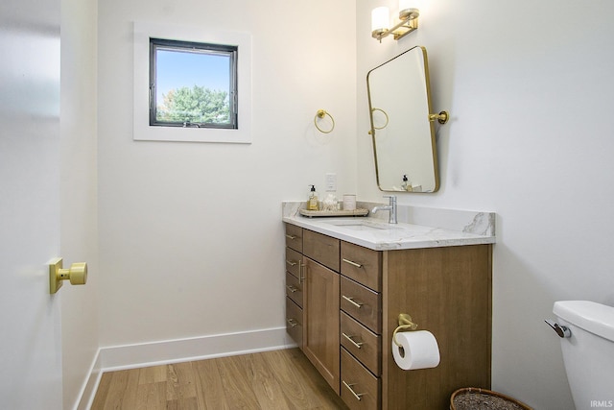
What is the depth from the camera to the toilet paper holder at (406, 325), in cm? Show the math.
Edges: (411, 317), (393, 342)
Physical size across the view ≈ 11.5 cm
Size in the image = √((411 - 393)² + (342 - 317)²) = 31 px
Focal length ≈ 400 px
Distance = focal length × physical size / size in the image = 400 × 11.5 / 31 = 148.4 cm
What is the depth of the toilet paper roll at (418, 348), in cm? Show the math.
Edges: (392, 350), (439, 350)
Physical size across the view ≈ 16.4 cm
Size in the image = 439 - 392 = 47 px
Distance = focal length × physical size / size in the image = 400 × 16.4 / 47 = 139.6 cm
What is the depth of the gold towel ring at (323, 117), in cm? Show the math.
Edges: (324, 109), (324, 134)
Physical size across the view ≈ 17.1 cm
Size in the image = 134 - 109 = 25 px
Distance = focal length × physical size / size in the image = 400 × 17.1 / 25 = 273.6 cm
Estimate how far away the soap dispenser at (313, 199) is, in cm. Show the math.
Edges: (313, 184), (312, 210)
Physical size across the view ≈ 17.3 cm
Size in the image = √((313 - 312)² + (210 - 184)²) = 26 px
Distance = focal length × physical size / size in the image = 400 × 17.3 / 26 = 266.2 cm
